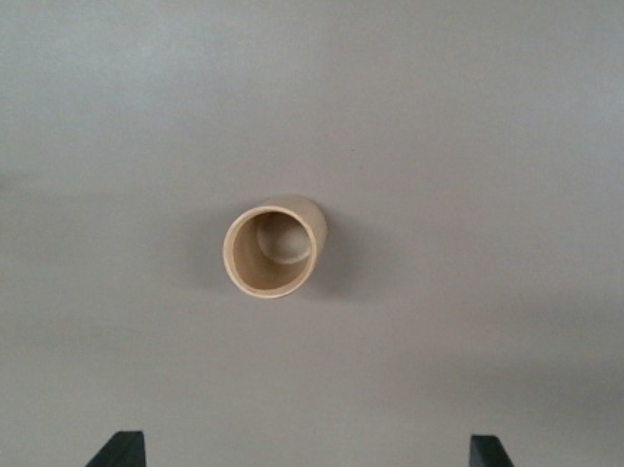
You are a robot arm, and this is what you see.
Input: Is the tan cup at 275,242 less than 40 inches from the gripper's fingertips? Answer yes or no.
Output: yes
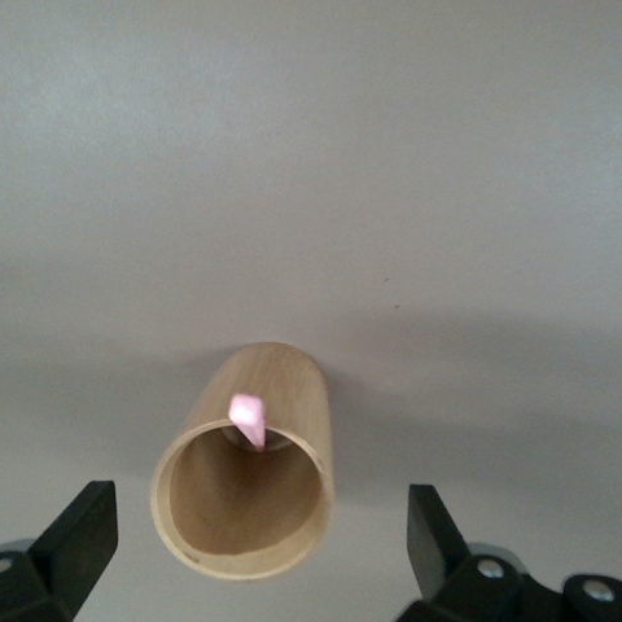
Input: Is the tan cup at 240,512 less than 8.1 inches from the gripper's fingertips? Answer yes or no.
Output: yes
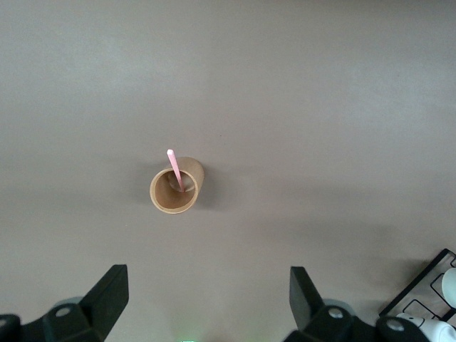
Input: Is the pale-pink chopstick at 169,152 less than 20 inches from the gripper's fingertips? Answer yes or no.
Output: yes
